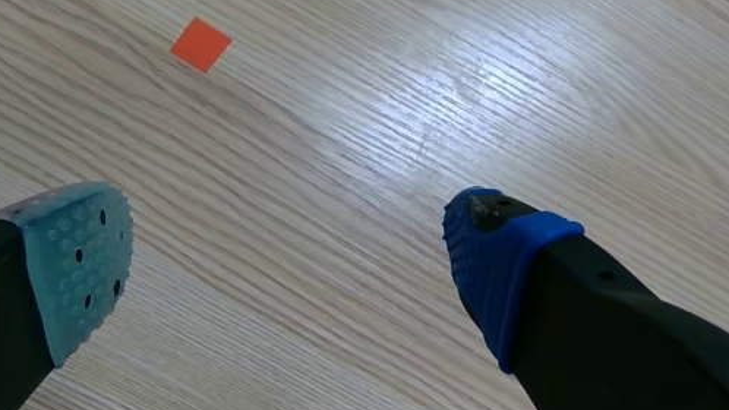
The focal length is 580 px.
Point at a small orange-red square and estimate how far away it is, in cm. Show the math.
Location: (201, 44)
Endpoints: (182, 33), (219, 58)
Size in the image = √((219 - 182)² + (58 - 33)²) = 45 px
True size ≈ 2.0 cm
Distance from the camera = focal length · true size / size in the image = 580 · 2.0 / 45 = 25.8 cm
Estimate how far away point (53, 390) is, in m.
0.22
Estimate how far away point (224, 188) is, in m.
0.25
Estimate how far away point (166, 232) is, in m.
0.24
